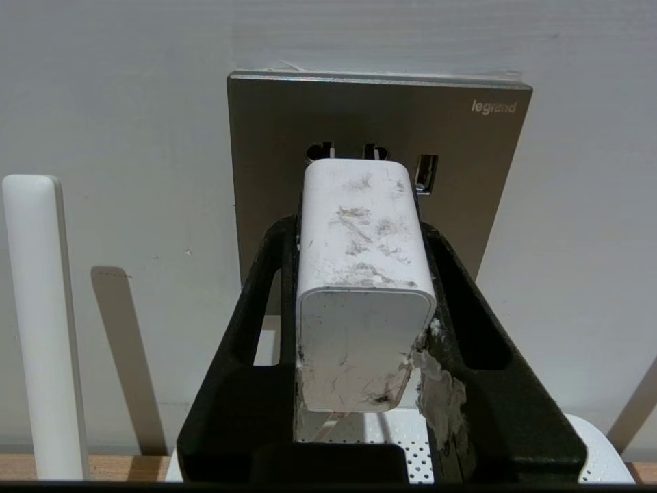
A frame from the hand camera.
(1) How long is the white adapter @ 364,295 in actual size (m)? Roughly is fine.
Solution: Somewhere around 0.06 metres.
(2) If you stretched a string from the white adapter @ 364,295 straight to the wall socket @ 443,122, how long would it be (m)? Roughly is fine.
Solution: They're about 0.06 metres apart.
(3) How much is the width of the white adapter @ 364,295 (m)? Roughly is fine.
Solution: I'd put it at 0.03 metres.
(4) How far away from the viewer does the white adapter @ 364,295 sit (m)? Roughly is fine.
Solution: Estimated at 0.09 metres.
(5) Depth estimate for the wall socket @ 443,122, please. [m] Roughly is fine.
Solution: Approximately 0.12 metres.
